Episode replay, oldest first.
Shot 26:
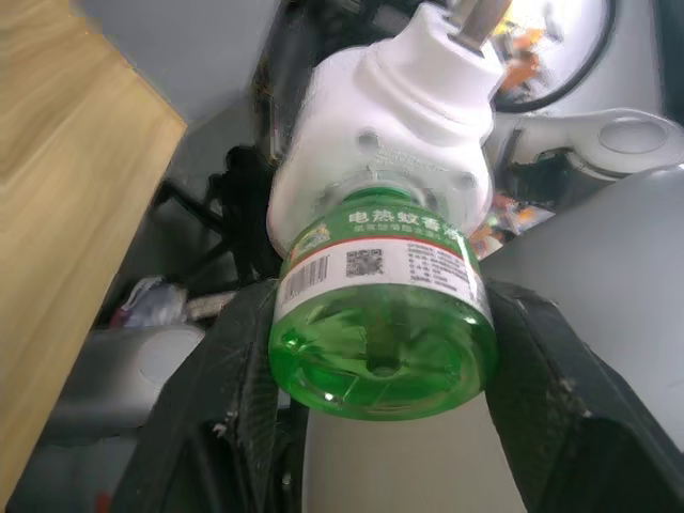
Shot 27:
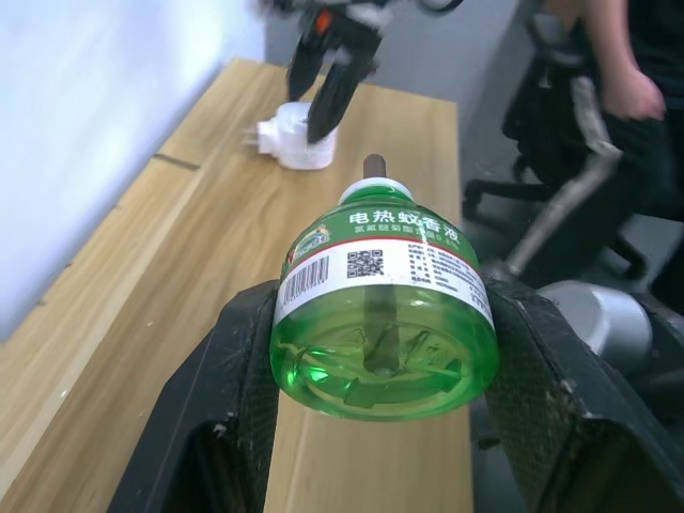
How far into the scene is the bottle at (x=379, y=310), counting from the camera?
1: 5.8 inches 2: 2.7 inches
2: 2.7 inches
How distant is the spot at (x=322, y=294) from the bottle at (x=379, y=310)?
0.4 inches
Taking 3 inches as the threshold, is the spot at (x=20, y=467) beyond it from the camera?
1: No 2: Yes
2: Yes
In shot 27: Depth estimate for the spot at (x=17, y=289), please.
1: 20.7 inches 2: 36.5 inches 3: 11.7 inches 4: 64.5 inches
3: 11.7 inches
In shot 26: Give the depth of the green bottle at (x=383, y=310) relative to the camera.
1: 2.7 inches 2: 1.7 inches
1: 2.7 inches
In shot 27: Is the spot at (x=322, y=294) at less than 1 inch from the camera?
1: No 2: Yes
1: No
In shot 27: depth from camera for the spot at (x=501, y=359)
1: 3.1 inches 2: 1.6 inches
1: 3.1 inches
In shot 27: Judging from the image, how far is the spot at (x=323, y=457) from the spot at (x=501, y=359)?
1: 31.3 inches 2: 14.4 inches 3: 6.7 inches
3: 6.7 inches
